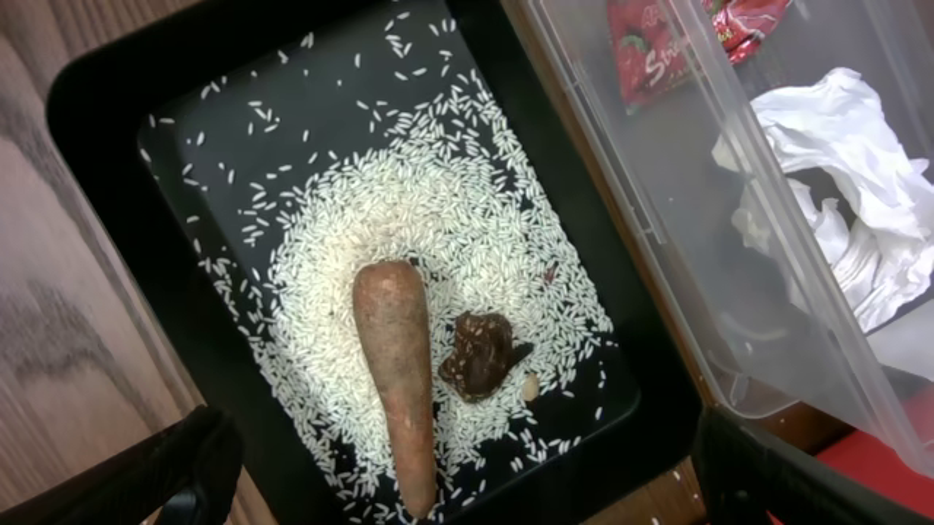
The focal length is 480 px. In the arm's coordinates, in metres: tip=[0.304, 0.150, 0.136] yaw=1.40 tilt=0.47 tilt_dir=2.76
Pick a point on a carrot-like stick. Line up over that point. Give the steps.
Carrot-like stick: at (399, 366)
Where the gripper would land: (435, 330)
Offset right in the picture ≈ -0.017 m
Offset up in the picture ≈ -0.012 m
Picture right, in the arm's axes = (cos(yaw), sin(yaw)) = (cos(1.40), sin(1.40)) = (0.170, 0.985)
Picture up, in the arm's axes = (-sin(yaw), cos(yaw)) = (-0.985, 0.170)
Move = offset right × picture right + offset up × picture up = -0.017 × (0.170, 0.985) + (-0.012) × (-0.985, 0.170) = (0.009, -0.019) m
New position = tip + move = (0.304, 0.150) + (0.009, -0.019) = (0.313, 0.131) m
Distance to move = √(0.009² + (-0.019)²) = 0.021 m
Lined up already (within 0.02 m)? 0.021 ≥ 0.02, so no
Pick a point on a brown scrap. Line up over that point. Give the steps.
Brown scrap: at (482, 355)
Where the gripper would land: (435, 330)
Offset right in the picture ≈ 0.022 m
Offset up in the picture ≈ -0.009 m
Picture right, in the arm's axes = (cos(yaw), sin(yaw)) = (cos(1.40), sin(1.40)) = (0.170, 0.985)
Picture up, in the arm's axes = (-sin(yaw), cos(yaw)) = (-0.985, 0.170)
Move = offset right × picture right + offset up × picture up = 0.022 × (0.170, 0.985) + (-0.009) × (-0.985, 0.170) = (0.013, 0.020) m
New position = tip + move = (0.304, 0.150) + (0.013, 0.020) = (0.317, 0.170) m
Distance to move = √(0.013² + 0.020²) = 0.024 m
Lined up already (within 0.02 m)? 0.024 ≥ 0.02, so no
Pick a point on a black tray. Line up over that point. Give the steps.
Black tray: at (101, 102)
Where the gripper would land: (435, 330)
Offset right in the picture ≈ -0.143 m
Offset up in the picture ≈ 0.101 m
Picture right, in the arm's axes = (cos(yaw), sin(yaw)) = (cos(1.40), sin(1.40)) = (0.170, 0.985)
Picture up, in the arm's axes = (-sin(yaw), cos(yaw)) = (-0.985, 0.170)
Move = offset right × picture right + offset up × picture up = -0.143 × (0.170, 0.985) + 0.101 × (-0.985, 0.170) = (-0.124, -0.124) m
New position = tip + move = (0.304, 0.150) + (-0.124, -0.124) = (0.180, 0.026) m
Distance to move = √((-0.124)² + (-0.124)²) = 0.175 m
Lined up already (within 0.02 m)? 0.175 ≥ 0.02, so no
